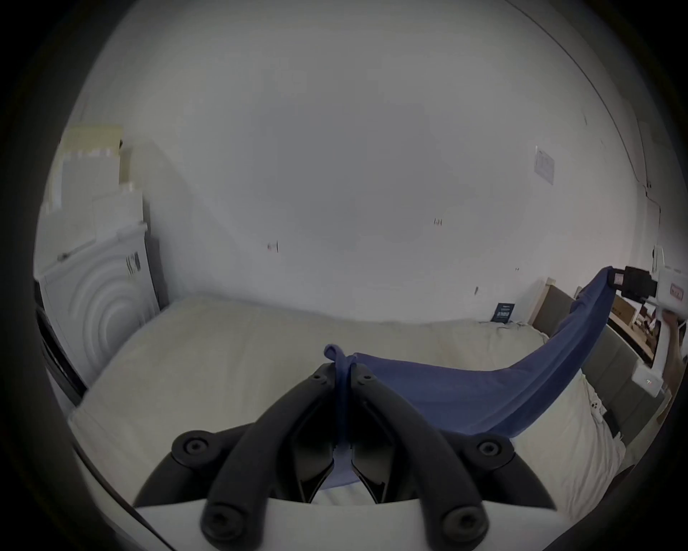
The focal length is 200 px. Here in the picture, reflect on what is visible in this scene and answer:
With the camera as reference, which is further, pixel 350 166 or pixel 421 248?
pixel 421 248

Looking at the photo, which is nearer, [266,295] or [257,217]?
[257,217]

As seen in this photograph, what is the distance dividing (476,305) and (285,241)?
3.302ft

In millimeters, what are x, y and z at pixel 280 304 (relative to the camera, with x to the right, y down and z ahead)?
(-284, 124, 869)

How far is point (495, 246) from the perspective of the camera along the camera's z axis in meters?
0.82

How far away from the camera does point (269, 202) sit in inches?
27.81

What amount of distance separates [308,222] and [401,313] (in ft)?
1.91

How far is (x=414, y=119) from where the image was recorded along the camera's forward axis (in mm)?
602

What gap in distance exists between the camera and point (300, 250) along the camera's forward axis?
30.99 inches

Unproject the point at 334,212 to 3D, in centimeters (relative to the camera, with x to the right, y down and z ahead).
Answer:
(-3.6, -23.8, 73.8)

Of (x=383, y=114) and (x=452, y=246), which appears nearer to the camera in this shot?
(x=383, y=114)

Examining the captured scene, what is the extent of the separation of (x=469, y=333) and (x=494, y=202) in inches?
24.85

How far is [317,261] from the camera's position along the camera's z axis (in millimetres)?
806

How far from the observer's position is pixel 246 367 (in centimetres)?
51.0

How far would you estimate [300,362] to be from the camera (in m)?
0.58

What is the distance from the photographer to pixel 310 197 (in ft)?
2.33

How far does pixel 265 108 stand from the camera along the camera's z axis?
0.56 meters

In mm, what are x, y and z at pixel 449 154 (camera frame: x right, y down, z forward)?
(425, -494, 657)

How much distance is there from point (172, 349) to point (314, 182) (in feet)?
2.48

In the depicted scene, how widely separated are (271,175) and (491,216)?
0.97 m

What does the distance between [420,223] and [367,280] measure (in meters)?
0.32
